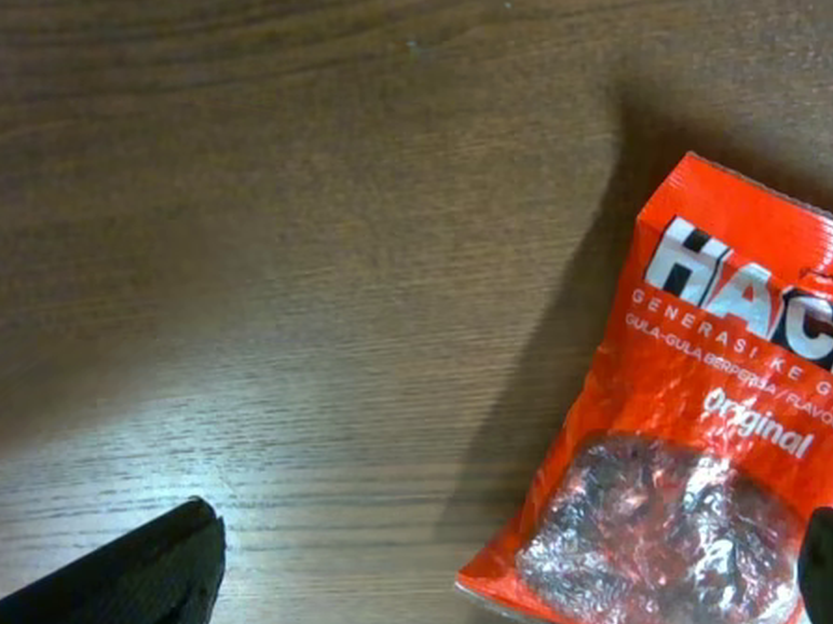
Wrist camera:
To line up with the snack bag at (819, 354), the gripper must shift right.
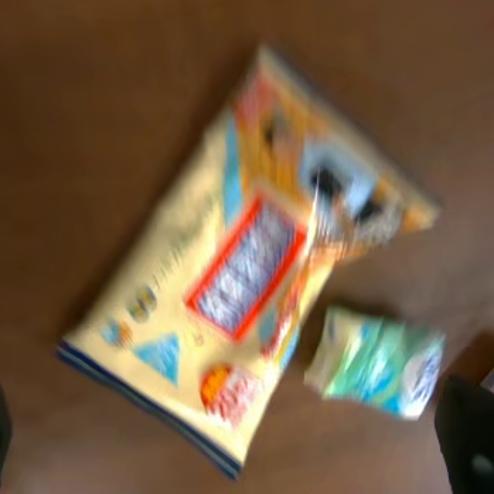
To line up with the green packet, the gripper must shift right.
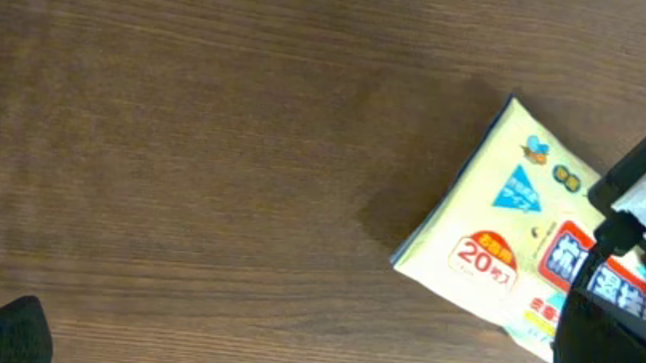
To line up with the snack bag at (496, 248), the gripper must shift right.
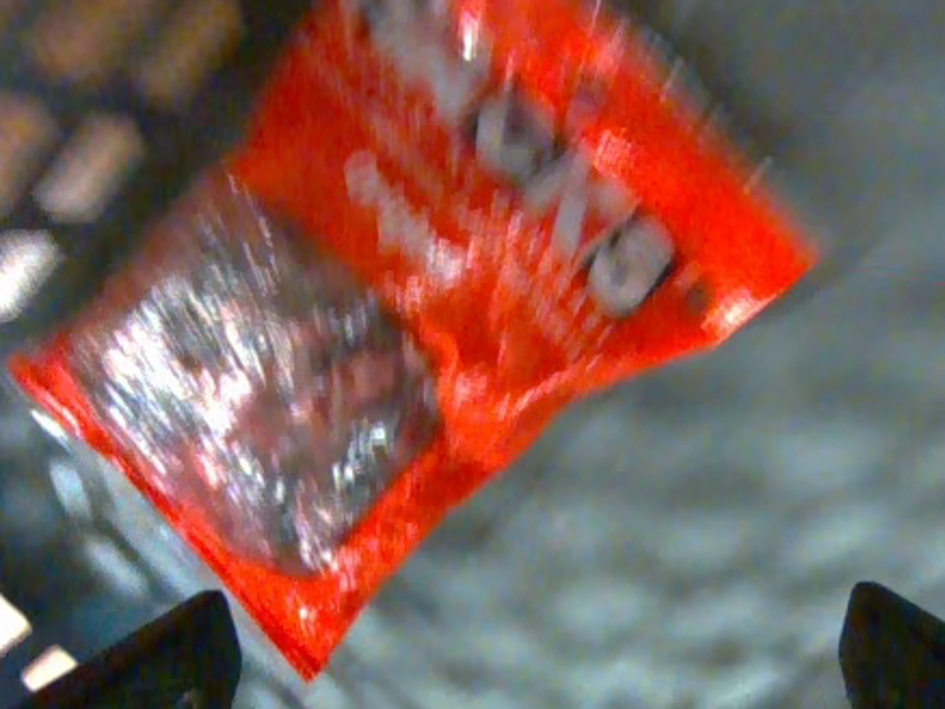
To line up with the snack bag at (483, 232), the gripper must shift left.
